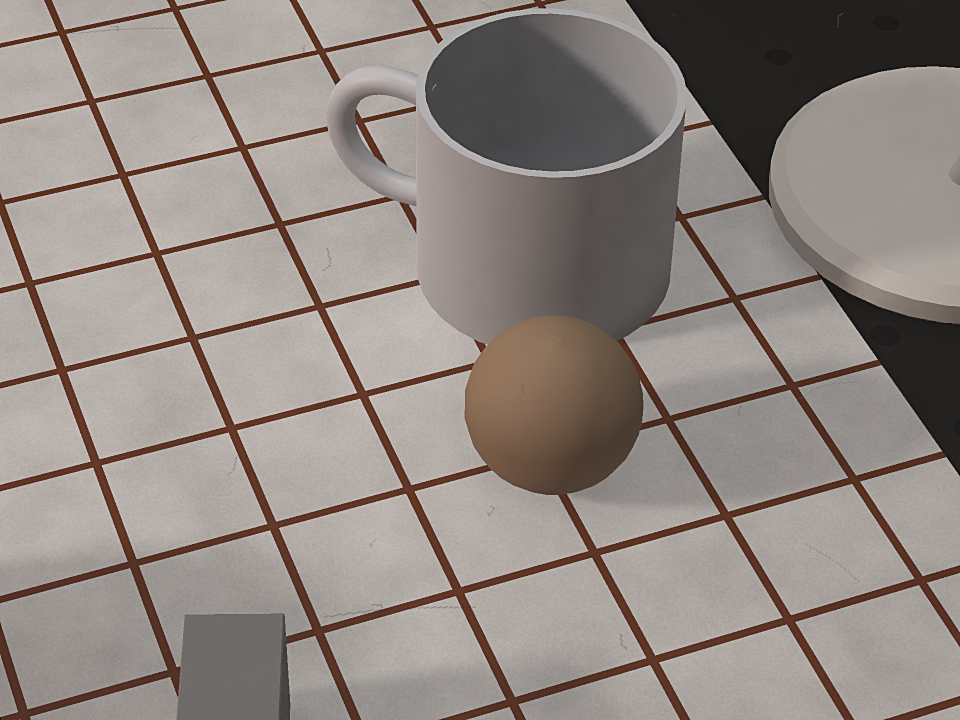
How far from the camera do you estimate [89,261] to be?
87.4cm

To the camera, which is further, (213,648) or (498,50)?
(498,50)

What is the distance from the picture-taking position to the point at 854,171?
887 millimetres

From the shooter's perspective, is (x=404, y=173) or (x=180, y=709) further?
(x=404, y=173)

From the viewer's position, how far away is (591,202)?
0.798m

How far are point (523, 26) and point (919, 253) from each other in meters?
0.157

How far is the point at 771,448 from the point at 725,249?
9.8cm

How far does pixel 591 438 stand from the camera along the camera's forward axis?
0.763 meters

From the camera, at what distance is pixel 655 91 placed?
2.778ft

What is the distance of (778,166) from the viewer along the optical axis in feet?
2.928

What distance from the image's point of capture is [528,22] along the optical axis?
852 mm

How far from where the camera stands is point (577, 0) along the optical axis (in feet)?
3.241

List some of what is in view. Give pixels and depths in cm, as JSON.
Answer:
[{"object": "ball", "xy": [553, 405], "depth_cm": 75.8}]

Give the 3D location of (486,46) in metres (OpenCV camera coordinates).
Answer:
(0.002, -0.108, 0.853)

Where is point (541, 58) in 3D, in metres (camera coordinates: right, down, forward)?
(0.021, -0.105, 0.863)

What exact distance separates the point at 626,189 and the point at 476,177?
49mm

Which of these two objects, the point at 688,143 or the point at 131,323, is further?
the point at 688,143

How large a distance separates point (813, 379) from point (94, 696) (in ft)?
0.868
